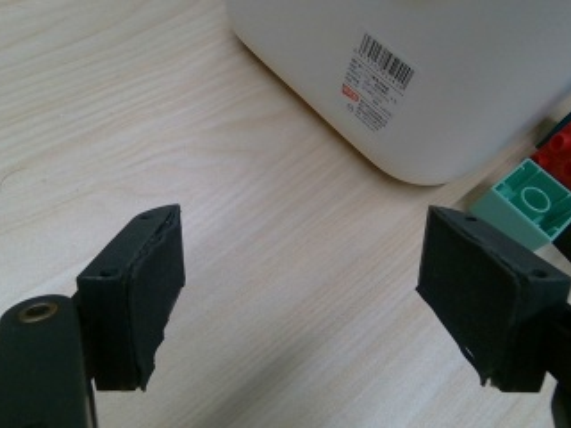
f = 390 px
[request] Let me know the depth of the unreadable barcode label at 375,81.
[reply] 15.2 cm
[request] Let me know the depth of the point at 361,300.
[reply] 16.0 cm
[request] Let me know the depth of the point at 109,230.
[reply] 15.8 cm
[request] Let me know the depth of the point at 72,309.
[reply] 6.5 cm
